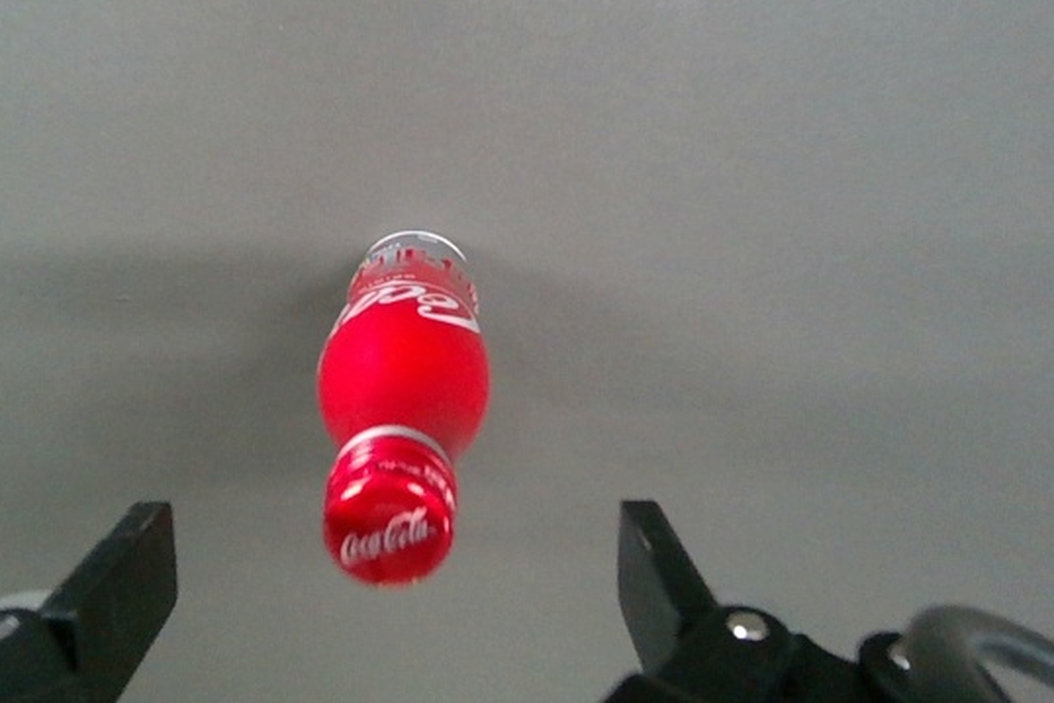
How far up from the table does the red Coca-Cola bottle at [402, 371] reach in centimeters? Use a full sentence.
As it sits, the red Coca-Cola bottle at [402, 371] is 18.4 cm tall.
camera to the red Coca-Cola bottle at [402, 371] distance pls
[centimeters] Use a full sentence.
In camera coordinates, the red Coca-Cola bottle at [402, 371] has a depth of 17.4 cm.
